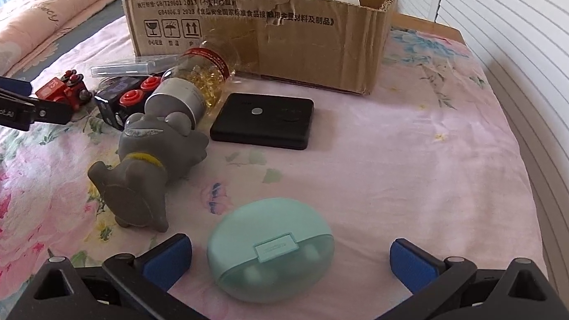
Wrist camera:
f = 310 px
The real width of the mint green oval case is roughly 2.2 inches.
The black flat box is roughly 2.6 inches across.
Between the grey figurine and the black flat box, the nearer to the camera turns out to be the grey figurine.
